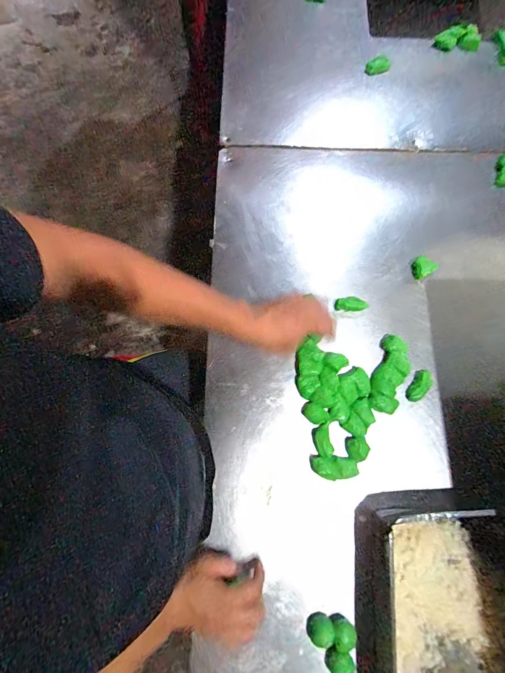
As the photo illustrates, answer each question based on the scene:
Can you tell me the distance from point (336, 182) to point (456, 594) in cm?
72.2

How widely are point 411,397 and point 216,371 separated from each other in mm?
327

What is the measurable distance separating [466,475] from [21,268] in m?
0.648

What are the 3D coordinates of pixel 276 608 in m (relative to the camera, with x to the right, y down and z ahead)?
(0.035, 0.393, 0.455)

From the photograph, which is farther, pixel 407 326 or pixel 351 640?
pixel 407 326

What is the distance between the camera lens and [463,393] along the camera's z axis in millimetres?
526

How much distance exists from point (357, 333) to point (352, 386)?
4.00 inches

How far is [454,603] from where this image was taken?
44.9cm

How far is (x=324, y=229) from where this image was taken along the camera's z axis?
61.1 centimetres

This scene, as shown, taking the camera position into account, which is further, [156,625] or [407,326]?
[407,326]

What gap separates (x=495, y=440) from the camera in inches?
19.05

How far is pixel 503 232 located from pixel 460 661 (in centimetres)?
70.6

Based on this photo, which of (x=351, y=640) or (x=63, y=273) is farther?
(x=351, y=640)

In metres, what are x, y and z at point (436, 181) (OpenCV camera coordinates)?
(0.381, -0.320, 0.652)

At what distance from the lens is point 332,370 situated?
20.40 inches

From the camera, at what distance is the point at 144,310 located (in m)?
0.366

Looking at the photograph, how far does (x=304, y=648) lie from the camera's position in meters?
0.440

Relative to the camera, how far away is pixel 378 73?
71.2 centimetres

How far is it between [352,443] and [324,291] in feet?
0.859

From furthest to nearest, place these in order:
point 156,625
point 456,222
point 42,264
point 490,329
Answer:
point 456,222
point 490,329
point 156,625
point 42,264

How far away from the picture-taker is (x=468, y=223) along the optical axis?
2.037ft

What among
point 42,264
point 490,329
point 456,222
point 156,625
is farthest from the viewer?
point 456,222

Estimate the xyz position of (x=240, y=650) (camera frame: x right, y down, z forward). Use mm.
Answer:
(-17, 441, 441)
